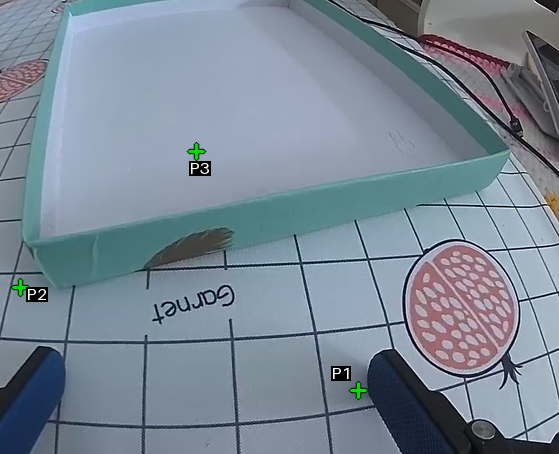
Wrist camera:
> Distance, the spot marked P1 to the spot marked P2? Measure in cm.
13.3
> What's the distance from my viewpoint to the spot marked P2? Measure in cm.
11.5
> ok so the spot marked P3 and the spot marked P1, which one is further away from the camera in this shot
spot marked P3
